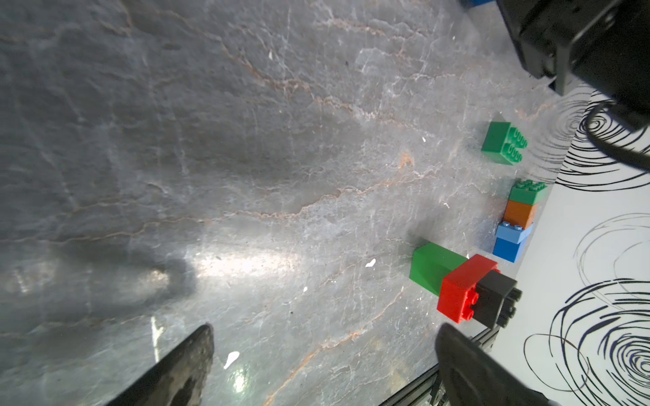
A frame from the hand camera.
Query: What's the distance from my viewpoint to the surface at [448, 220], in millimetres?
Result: ~256 mm
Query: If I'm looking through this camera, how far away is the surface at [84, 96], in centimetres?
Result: ~7.1 cm
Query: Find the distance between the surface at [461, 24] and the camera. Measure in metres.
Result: ~0.173 m
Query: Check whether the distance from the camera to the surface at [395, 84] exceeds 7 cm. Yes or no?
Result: Yes
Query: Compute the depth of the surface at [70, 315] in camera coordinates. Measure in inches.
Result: ~3.3 in
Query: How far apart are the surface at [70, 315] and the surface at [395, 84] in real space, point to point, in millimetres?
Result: ~193 mm
